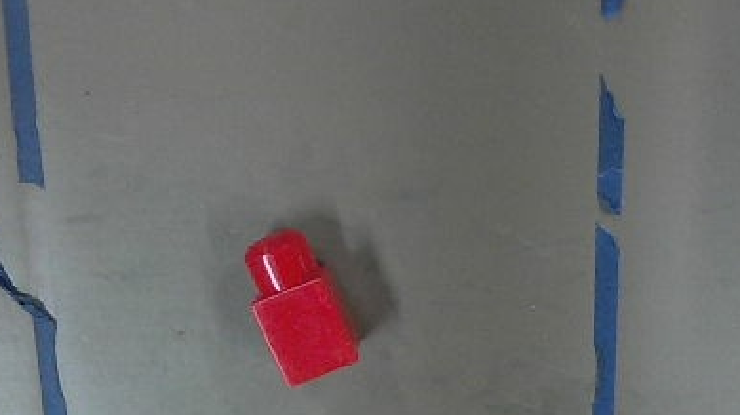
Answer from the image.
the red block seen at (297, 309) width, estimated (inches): 1.3
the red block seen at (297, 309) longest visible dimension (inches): 2.3
